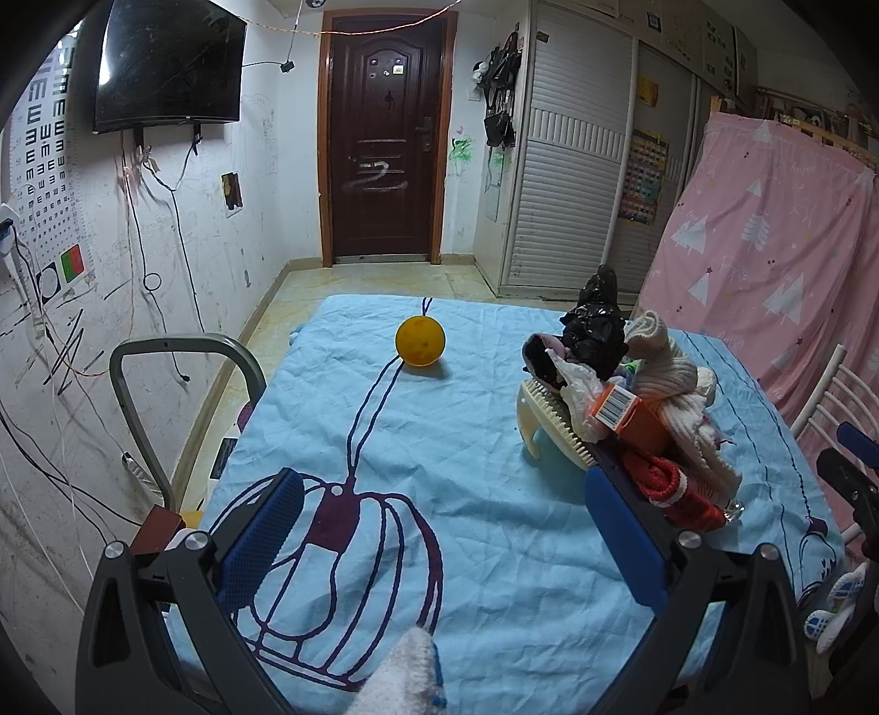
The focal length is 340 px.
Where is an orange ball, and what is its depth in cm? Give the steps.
Position in the image: (419, 340)
Opposite edges: (416, 315), (424, 366)
Size in the image = √((424 − 416)² + (366 − 315)²) = 52 px
Actual size ≈ 4.3 cm
Distance = focal length × actual size ÷ size in the image = 340 × 4.3 ÷ 52 = 28.1 cm
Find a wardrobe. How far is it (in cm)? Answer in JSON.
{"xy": [571, 182], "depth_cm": 167.7}
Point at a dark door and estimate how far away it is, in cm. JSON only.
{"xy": [384, 148], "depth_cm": 196.0}
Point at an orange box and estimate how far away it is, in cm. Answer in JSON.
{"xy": [631, 413], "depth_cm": 16.6}
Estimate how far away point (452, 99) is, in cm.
174.9
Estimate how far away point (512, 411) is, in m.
0.258
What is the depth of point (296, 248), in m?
2.268
